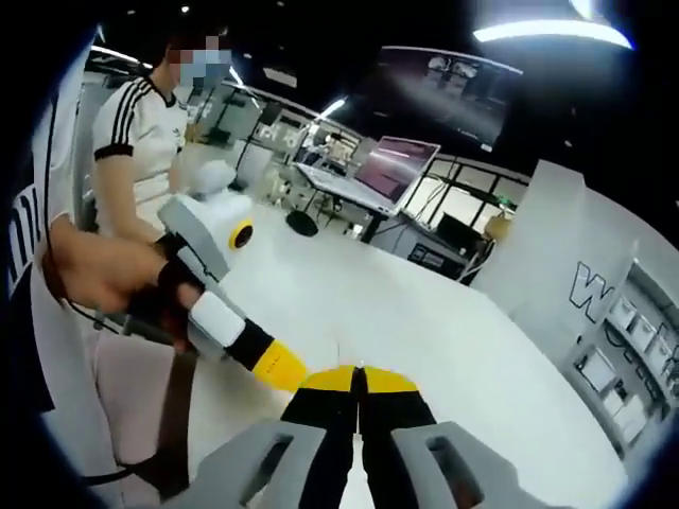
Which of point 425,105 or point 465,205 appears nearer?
point 425,105

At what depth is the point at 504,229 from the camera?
7.282 ft

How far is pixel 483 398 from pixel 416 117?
2.486 feet

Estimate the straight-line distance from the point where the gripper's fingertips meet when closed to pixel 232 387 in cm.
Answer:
11.6

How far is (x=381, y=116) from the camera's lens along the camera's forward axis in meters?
0.666

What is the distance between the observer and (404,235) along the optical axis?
2392 mm

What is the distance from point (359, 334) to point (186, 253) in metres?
0.237

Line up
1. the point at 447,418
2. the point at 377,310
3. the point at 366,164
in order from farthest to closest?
the point at 366,164 > the point at 377,310 > the point at 447,418

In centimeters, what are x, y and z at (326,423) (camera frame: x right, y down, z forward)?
(-0.9, 5.3, 6.0)

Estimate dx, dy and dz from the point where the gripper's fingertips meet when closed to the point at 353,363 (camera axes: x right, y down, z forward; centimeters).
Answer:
(-1.1, 5.7, 11.1)

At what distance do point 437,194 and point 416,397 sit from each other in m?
5.020

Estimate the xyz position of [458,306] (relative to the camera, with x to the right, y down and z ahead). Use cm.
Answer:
(32.7, 13.1, 63.4)

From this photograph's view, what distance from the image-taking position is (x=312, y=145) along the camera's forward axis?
4.961m

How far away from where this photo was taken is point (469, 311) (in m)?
0.655

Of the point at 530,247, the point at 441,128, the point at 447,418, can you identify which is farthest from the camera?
the point at 530,247

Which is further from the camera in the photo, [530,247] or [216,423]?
[530,247]

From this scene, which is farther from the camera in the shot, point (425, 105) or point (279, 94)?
point (279, 94)

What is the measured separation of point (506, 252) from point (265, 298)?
294.8 cm

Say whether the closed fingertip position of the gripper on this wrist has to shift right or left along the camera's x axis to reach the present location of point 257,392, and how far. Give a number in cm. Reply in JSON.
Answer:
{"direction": "left", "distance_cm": 9.0}

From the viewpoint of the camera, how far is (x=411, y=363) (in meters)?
0.285

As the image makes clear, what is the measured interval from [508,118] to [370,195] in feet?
1.622

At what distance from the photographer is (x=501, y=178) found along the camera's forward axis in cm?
321.9

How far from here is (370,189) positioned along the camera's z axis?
0.726 metres

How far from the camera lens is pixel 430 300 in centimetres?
55.2

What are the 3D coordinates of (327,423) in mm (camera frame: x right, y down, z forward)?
(-9, 53, 60)

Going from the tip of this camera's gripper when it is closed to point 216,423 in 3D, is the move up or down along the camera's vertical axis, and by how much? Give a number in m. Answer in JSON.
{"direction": "down", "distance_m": 0.057}

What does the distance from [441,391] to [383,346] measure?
0.352 ft
